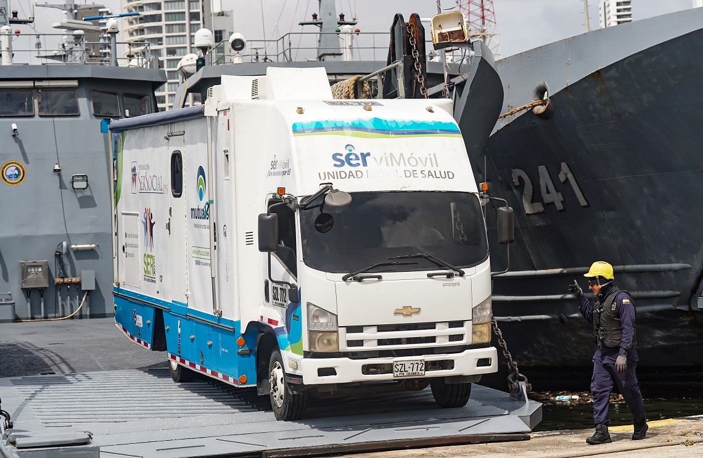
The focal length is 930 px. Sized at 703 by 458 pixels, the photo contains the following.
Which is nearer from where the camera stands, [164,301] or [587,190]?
[164,301]

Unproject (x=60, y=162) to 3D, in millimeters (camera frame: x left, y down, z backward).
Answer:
(6112, -1400, -19562)

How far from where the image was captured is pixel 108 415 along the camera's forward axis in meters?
9.35

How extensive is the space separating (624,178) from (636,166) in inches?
11.4

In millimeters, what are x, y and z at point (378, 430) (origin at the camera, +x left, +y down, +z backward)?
(-242, 1818, -8391)

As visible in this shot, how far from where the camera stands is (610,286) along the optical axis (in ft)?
28.3

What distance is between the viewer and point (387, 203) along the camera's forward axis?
342 inches

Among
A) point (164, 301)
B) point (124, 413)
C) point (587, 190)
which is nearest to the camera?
point (124, 413)

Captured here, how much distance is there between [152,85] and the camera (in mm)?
21047

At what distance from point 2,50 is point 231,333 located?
46.3ft

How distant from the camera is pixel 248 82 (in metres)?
9.87

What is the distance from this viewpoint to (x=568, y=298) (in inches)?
563

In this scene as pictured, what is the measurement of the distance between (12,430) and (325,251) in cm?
319

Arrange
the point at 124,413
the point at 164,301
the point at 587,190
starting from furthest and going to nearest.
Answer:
the point at 587,190 → the point at 164,301 → the point at 124,413

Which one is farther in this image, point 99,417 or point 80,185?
point 80,185

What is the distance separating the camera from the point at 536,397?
14.0 meters

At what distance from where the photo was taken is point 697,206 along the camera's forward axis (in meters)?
12.2

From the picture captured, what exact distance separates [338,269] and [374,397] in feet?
7.95

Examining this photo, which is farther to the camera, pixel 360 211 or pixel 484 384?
pixel 484 384

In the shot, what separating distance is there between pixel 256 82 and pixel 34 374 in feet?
16.9

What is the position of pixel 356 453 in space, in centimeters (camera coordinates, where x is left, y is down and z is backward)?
(-5, 194, -804)

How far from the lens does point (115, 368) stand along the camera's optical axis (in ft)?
41.3

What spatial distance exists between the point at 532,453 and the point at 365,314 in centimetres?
186
